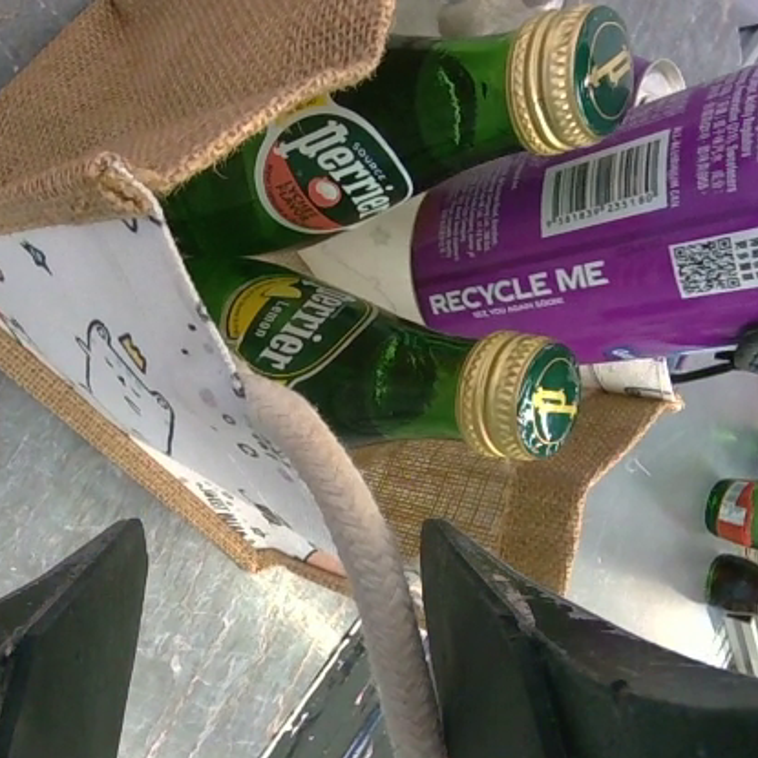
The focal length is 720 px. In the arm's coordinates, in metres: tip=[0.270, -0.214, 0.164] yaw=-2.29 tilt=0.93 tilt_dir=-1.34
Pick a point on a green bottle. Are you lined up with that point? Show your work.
Green bottle: at (448, 105)
Spot straight below the gripper: (279, 529)
Offset right in the image: about 0.049 m
Offset up in the image: about 0.092 m
Image right, in the arm's axes = (cos(yaw), sin(yaw)) = (cos(-2.29), sin(-2.29)) = (-0.659, -0.752)
Image up, in the arm's axes = (-sin(yaw), cos(yaw)) = (0.752, -0.659)
Move = offset right * image right + offset up * image up = 0.049 * (-0.659, -0.752) + 0.092 * (0.752, -0.659) = (0.037, -0.097) m
Target = tip + move = (0.270, -0.214) + (0.037, -0.097) = (0.307, -0.311) m
Distance to move = sqrt(0.037^2 + (-0.097)^2) = 0.104 m
Lined up (within 0.02 m)? 0.104 >= 0.02, so no
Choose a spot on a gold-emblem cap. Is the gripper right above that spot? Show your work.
Gold-emblem cap: at (568, 64)
Spot straight below the gripper: (279, 529)
Offset right in the image: about 0.049 m
Offset up in the image: about 0.093 m
Image right, in the arm's axes = (cos(yaw), sin(yaw)) = (cos(-2.29), sin(-2.29)) = (-0.659, -0.752)
Image up, in the arm's axes = (-sin(yaw), cos(yaw)) = (0.752, -0.659)
Move = offset right * image right + offset up * image up = 0.049 * (-0.659, -0.752) + 0.093 * (0.752, -0.659) = (0.038, -0.098) m
Target = tip + move = (0.270, -0.214) + (0.038, -0.098) = (0.308, -0.312) m
Distance to move = sqrt(0.038^2 + (-0.098)^2) = 0.105 m
Lined up (within 0.02 m)? 0.105 >= 0.02, so no
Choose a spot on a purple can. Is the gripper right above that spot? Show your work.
Purple can: at (711, 220)
Spot straight below the gripper: (279, 529)
Offset right in the image: about 0.081 m
Offset up in the image: about 0.064 m
Image right, in the arm's axes = (cos(yaw), sin(yaw)) = (cos(-2.29), sin(-2.29)) = (-0.659, -0.752)
Image up, in the arm's axes = (-sin(yaw), cos(yaw)) = (0.752, -0.659)
Move = offset right * image right + offset up * image up = 0.081 * (-0.659, -0.752) + 0.064 * (0.752, -0.659) = (-0.005, -0.103) m
Target = tip + move = (0.270, -0.214) + (-0.005, -0.103) = (0.265, -0.317) m
Distance to move = sqrt((-0.005)^2 + (-0.103)^2) = 0.103 m
Lined up (within 0.02 m)? 0.103 >= 0.02, so no
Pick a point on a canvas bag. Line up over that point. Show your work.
Canvas bag: at (30, 238)
Spot straight below the gripper: (279, 529)
Offset right in the image: about -0.031 m
Offset up in the image: about 0.062 m
Image right, in the arm's axes = (cos(yaw), sin(yaw)) = (cos(-2.29), sin(-2.29)) = (-0.659, -0.752)
Image up, in the arm's axes = (-sin(yaw), cos(yaw)) = (0.752, -0.659)
Move = offset right * image right + offset up * image up = -0.031 * (-0.659, -0.752) + 0.062 * (0.752, -0.659) = (0.067, -0.018) m
Target = tip + move = (0.270, -0.214) + (0.067, -0.018) = (0.337, -0.232) m
Distance to move = sqrt(0.067^2 + (-0.018)^2) = 0.069 m
Lined up to begin with (within 0.02 m)? 0.069 >= 0.02, so no
